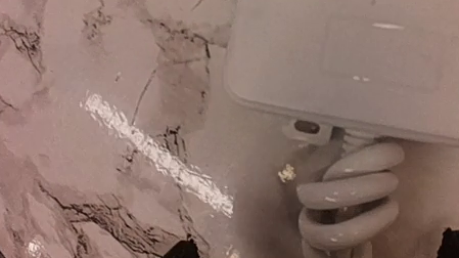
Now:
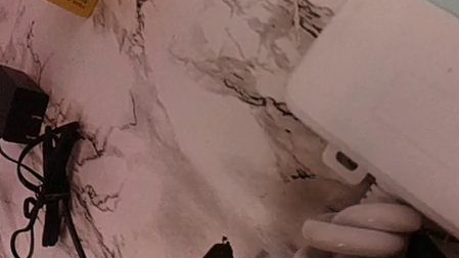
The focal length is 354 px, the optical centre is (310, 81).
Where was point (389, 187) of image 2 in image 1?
moved
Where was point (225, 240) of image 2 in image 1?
on the gripper
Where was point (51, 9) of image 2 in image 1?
out of view
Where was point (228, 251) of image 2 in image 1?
on the gripper
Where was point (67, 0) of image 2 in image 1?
out of view
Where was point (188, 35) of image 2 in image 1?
out of view
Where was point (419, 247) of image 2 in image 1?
on the gripper
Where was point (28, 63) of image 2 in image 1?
out of view
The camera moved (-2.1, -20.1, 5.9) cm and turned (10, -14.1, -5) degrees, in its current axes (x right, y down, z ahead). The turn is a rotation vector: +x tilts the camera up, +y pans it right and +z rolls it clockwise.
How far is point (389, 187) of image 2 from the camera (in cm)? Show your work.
Same point in image 1: it moved, so can't triangulate
Depth by eye ≈ 8.0 cm
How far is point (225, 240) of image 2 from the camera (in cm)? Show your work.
Same point in image 1: it moves with the camera, so can't triangulate
Depth by eye ≈ 12.0 cm
